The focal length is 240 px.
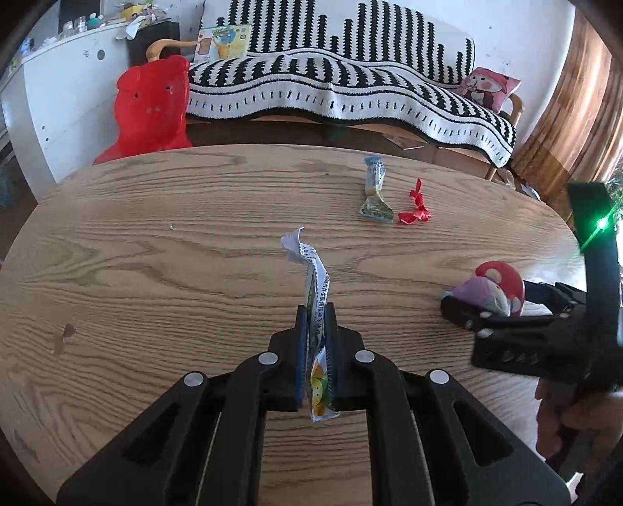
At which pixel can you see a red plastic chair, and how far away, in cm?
(150, 109), 58.9 cm

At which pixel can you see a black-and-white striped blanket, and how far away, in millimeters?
[331,81], 657 millimeters

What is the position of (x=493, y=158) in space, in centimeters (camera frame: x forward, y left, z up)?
(80.6, -83.4, 43.2)

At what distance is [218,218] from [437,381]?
212 millimetres

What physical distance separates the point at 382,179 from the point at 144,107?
875 millimetres

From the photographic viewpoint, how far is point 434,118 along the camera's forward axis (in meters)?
0.71

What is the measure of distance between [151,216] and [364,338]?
232 millimetres

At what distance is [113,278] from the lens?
0.524 feet

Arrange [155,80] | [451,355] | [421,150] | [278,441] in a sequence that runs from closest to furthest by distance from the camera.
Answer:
[278,441], [451,355], [155,80], [421,150]

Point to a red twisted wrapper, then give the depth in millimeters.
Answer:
[418, 201], 246 millimeters

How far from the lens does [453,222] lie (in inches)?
9.72

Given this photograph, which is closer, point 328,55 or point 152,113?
point 152,113

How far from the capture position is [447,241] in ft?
0.74

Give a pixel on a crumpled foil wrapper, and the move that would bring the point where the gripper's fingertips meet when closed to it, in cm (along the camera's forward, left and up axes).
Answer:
(374, 191), offset (10.3, -6.4, 9.7)

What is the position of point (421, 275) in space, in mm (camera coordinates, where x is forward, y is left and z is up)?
(196, -96, -20)

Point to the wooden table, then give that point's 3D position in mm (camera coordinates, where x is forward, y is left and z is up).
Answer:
(155, 241), at (189, 146, 10)

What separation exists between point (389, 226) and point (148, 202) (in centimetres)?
26.2

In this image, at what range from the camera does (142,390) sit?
113 millimetres

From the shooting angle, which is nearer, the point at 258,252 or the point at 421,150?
the point at 258,252

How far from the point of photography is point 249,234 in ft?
0.67

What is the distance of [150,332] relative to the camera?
140 mm

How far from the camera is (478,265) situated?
0.692 feet

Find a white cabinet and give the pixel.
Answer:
[65,90]
